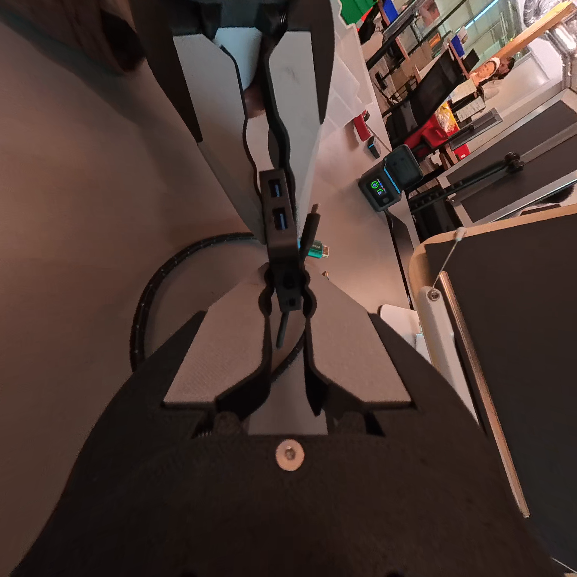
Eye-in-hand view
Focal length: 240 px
Which is nearer to the camera, would you say: the surface at [536, 96] or the surface at [126, 63]?
[1] the surface at [126, 63]
[2] the surface at [536, 96]
Answer: [1] the surface at [126, 63]
Camera distance of the surface at [386, 143]?
[1] 1.12 m
[2] 1.74 m
[3] 0.72 m
[4] 2.70 m
Answer: [3] 0.72 m
Find the real distance, not the image one, between the surface at [375, 502] and the surface at [536, 96].
[1] 3.89 m
[2] 8.11 m
Answer: [2] 8.11 m
Depth of the surface at [326, 86] from the viewer?
[1] 0.13 m
[2] 0.20 m
Answer: [1] 0.13 m
How much further from the camera does the surface at [200, 49] appear to be than the surface at [375, 502]?
[1] 0.04 m
[2] 0.07 m
Answer: [2] 0.07 m
Estimate the distance from the camera to the surface at [64, 442].
[1] 0.08 m
[2] 0.03 m
[3] 0.05 m
[4] 0.11 m
Answer: [4] 0.11 m
